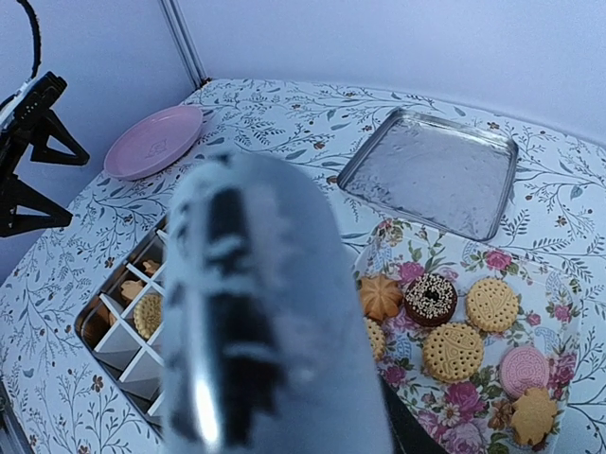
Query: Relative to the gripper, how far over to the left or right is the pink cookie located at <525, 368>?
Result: Right: 16.9 centimetres.
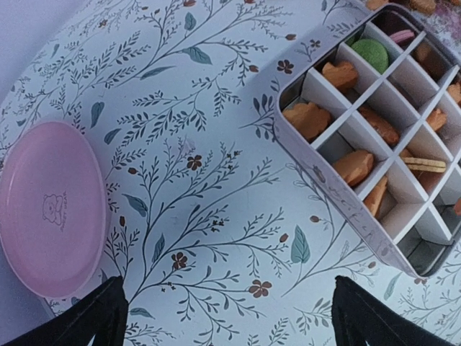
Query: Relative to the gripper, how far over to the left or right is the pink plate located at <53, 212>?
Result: Left: 20.1 centimetres.
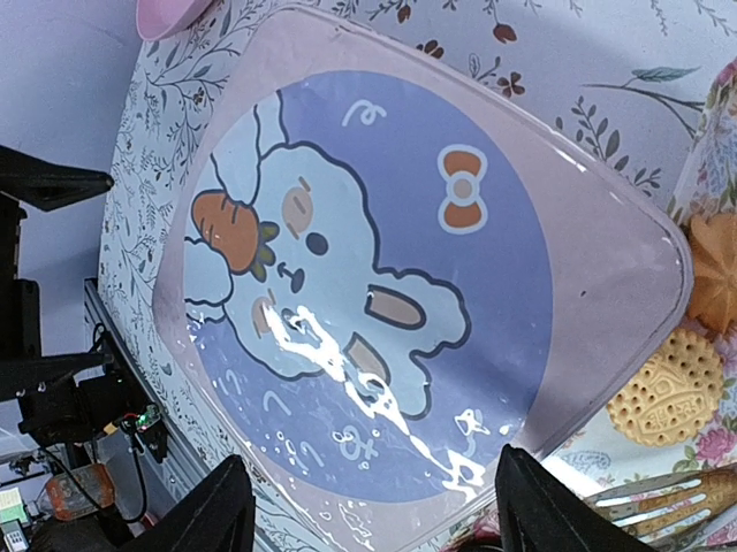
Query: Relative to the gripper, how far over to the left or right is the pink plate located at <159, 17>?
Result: Left: 22.0 centimetres.
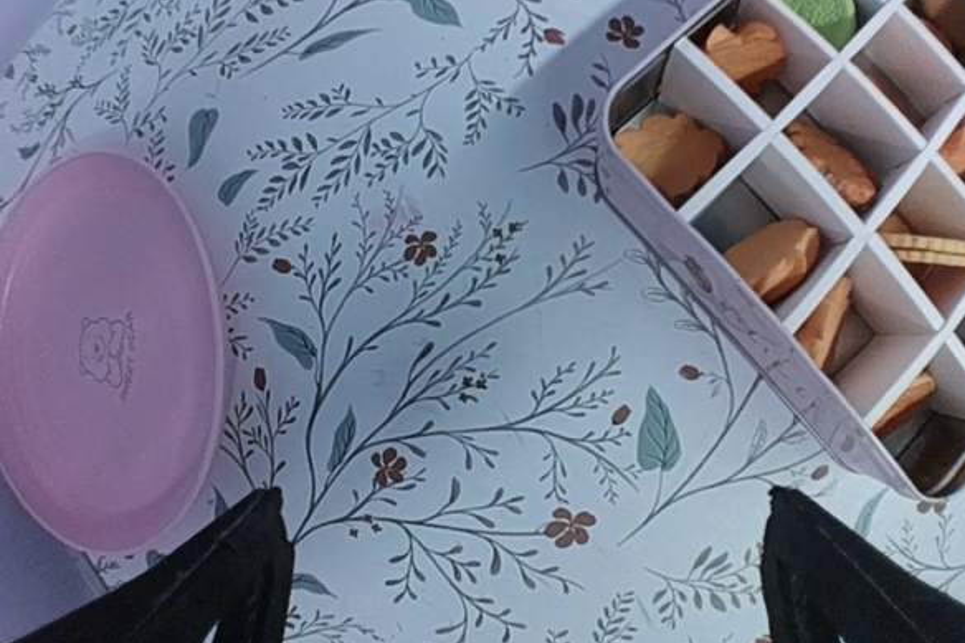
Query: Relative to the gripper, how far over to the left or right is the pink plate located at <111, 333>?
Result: Left: 20.7 centimetres.
